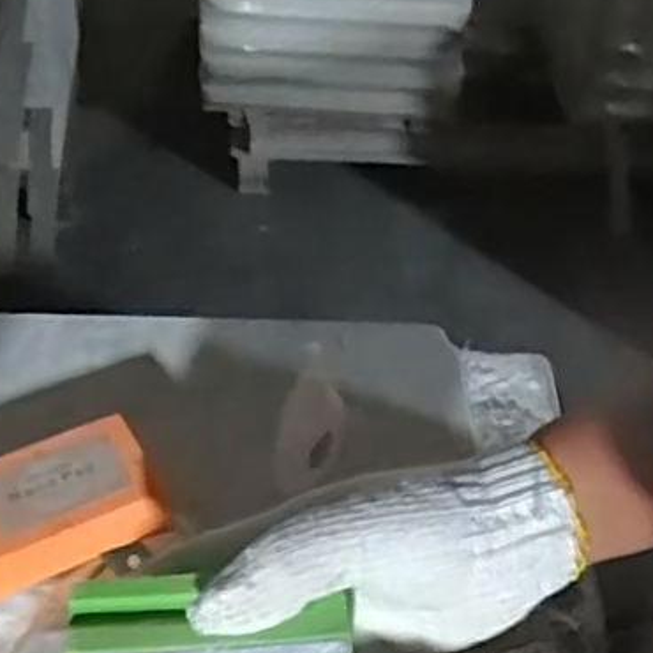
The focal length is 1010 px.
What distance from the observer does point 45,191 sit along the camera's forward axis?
68.76 inches

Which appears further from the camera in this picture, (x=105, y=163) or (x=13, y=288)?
(x=105, y=163)

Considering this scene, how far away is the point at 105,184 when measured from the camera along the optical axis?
6.311 ft

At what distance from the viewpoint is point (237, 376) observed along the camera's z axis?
591 millimetres

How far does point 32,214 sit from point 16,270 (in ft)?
0.334

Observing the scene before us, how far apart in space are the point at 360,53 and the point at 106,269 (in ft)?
2.032

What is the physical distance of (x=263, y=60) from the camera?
68.83 inches

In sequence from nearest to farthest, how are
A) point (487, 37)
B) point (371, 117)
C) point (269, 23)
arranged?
point (269, 23) < point (371, 117) < point (487, 37)

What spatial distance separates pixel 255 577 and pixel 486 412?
11.85 inches

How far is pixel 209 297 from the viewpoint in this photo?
1993 millimetres

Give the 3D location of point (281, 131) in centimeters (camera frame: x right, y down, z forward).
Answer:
(-8.5, -36.9, 190.9)

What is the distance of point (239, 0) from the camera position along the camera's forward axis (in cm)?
165.1

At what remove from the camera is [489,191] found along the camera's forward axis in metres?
1.962

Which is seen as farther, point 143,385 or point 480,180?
point 480,180

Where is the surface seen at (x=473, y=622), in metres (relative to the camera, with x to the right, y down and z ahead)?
(0.053, 0.107, 0.369)

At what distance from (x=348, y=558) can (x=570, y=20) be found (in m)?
1.741

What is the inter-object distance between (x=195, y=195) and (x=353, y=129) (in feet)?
1.101

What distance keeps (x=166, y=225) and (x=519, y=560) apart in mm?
1667

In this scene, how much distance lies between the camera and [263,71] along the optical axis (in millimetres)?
1767

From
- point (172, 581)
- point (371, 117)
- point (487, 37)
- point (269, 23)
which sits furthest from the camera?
point (487, 37)

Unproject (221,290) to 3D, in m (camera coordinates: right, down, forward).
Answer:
(-0.205, -0.071, 1.985)

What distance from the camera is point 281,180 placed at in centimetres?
196.0

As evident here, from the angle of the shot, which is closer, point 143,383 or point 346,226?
point 143,383
